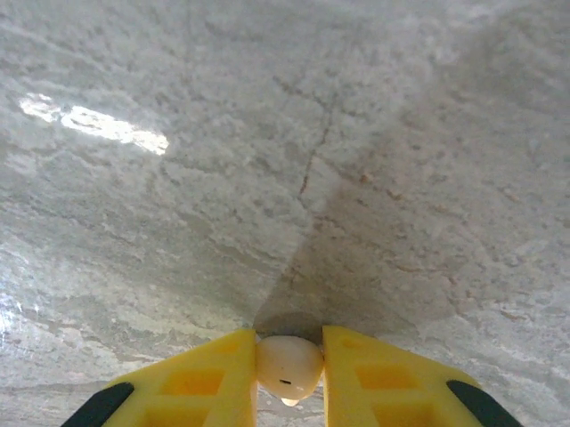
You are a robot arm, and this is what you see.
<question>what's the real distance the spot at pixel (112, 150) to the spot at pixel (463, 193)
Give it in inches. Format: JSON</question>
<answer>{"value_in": 2.7}</answer>
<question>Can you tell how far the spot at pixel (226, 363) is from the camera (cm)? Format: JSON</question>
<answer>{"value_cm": 7.2}</answer>
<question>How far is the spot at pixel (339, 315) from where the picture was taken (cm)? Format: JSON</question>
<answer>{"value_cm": 8.9}</answer>
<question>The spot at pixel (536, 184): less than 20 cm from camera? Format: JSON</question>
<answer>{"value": true}</answer>
